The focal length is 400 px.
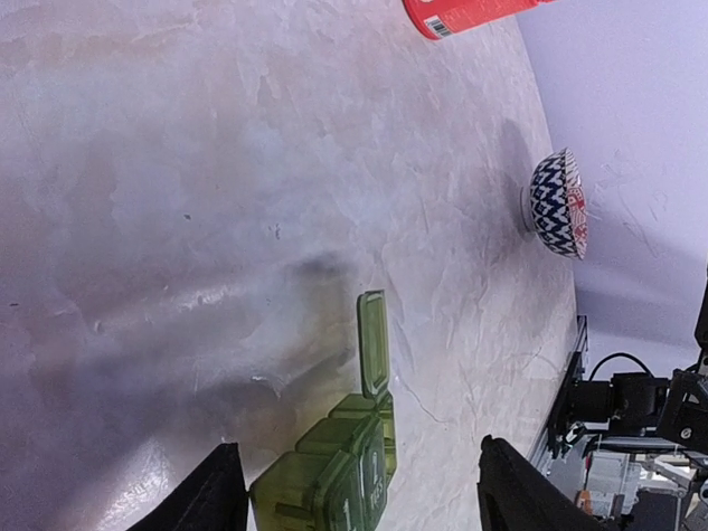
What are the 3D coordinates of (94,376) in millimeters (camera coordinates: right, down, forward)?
(-74, 32, 93)

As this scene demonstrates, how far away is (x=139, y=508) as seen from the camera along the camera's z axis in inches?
3.77

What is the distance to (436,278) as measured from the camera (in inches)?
9.20

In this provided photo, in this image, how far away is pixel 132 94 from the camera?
0.10 metres

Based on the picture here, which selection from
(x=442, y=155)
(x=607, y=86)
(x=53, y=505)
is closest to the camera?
(x=53, y=505)

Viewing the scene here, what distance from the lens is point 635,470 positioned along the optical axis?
0.68 meters

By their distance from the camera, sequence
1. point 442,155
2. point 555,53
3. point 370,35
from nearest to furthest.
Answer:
point 370,35 < point 442,155 < point 555,53

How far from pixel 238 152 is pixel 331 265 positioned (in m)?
0.06

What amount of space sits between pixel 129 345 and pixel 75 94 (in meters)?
0.08

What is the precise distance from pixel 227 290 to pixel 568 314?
0.55 meters

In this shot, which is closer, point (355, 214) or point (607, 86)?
point (355, 214)

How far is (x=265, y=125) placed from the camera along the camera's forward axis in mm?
146

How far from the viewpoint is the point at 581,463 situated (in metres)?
0.65

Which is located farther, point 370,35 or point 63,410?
point 370,35

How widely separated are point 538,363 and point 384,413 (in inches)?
12.54

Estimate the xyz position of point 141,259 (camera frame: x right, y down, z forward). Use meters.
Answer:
(-0.064, -0.002, 0.108)

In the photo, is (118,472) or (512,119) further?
(512,119)

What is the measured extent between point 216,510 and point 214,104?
0.13 m

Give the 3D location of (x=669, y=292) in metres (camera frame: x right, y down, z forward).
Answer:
(0.556, 0.047, 0.541)

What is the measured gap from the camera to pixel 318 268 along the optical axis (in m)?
0.16

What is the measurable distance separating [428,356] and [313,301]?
0.310 ft

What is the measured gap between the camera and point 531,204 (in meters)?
0.35

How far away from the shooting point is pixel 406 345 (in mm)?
205
